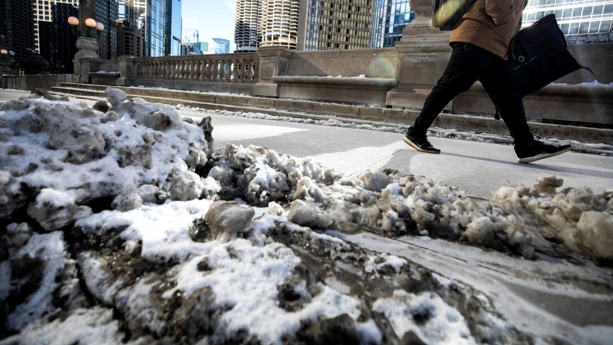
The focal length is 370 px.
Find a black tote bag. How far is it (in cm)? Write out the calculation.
Location: (542, 55)
Opposite edges: (533, 92), (551, 14)
Span in the image = sqrt((551 - 533)^2 + (92 - 14)^2) = 80 px
Real span ≈ 43.4 cm
Depth = focal length * real span / span in the image = 370 * 43.4 / 80 = 200.7 cm
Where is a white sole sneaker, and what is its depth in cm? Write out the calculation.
Location: (542, 156)
Opposite edges: (518, 162), (571, 148)
Span in the image = sqrt((571 - 518)^2 + (162 - 148)^2) = 55 px
Real span ≈ 28.5 cm
Depth = focal length * real span / span in the image = 370 * 28.5 / 55 = 191.7 cm
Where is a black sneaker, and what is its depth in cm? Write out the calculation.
Location: (538, 151)
Opposite edges: (515, 153), (570, 148)
Span in the image = sqrt((570 - 515)^2 + (153 - 148)^2) = 55 px
Real span ≈ 28.3 cm
Depth = focal length * real span / span in the image = 370 * 28.3 / 55 = 190.4 cm
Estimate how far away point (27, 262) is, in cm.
80.4
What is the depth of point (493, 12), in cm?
177.6
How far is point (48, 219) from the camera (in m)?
0.898
